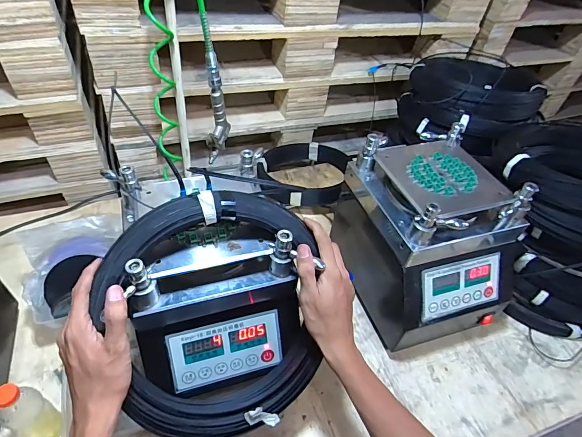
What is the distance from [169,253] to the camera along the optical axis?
0.44 meters

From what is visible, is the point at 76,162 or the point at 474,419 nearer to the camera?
the point at 474,419

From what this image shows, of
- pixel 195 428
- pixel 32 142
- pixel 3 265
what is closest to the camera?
pixel 195 428

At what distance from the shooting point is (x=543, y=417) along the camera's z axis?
62.3cm

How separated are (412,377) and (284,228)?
1.316ft

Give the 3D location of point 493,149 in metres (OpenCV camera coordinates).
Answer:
(0.418, -0.141, 0.771)

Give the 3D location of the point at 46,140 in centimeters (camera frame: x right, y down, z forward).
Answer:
(-58.5, -18.7, 84.7)

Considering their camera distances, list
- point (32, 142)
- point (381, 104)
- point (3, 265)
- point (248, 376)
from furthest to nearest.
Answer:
point (381, 104) → point (32, 142) → point (3, 265) → point (248, 376)

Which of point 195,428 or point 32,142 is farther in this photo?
point 32,142

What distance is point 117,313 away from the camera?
36.7 centimetres

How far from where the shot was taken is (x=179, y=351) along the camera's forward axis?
46.7 cm

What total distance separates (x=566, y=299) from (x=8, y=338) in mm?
1022

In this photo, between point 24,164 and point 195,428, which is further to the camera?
point 24,164

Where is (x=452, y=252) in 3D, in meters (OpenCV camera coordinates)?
(0.378, 0.080, 0.865)

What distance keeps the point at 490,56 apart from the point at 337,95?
0.46 metres

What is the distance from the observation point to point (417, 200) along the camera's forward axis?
0.56 m

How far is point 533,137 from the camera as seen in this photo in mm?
827

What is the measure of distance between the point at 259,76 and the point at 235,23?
0.405ft

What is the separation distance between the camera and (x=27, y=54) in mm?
710

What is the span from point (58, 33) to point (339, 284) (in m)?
0.74

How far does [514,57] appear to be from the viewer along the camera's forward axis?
138.5 centimetres

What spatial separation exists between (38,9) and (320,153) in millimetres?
719

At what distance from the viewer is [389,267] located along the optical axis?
0.71 metres
